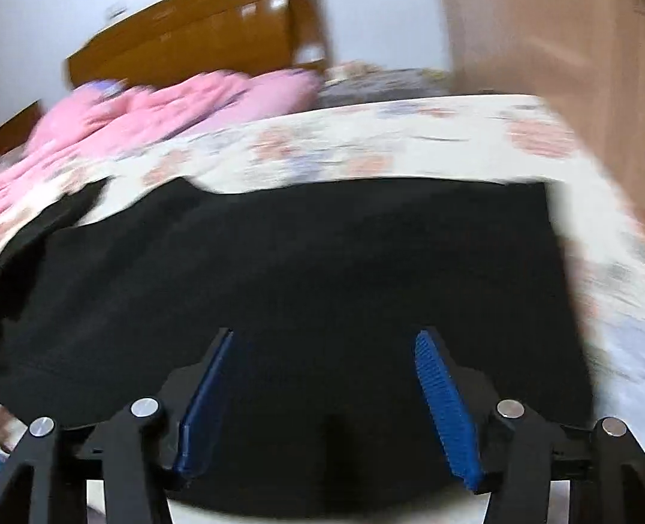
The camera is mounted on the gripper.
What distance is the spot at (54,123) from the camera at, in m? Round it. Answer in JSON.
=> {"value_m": 1.46}
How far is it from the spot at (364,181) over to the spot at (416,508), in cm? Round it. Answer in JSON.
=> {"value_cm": 25}
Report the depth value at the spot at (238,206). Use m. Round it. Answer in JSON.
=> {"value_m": 0.33}
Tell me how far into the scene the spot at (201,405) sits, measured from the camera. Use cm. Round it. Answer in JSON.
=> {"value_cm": 8}
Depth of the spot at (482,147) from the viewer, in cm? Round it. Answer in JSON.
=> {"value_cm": 37}
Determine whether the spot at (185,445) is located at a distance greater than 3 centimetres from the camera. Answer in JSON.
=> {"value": true}
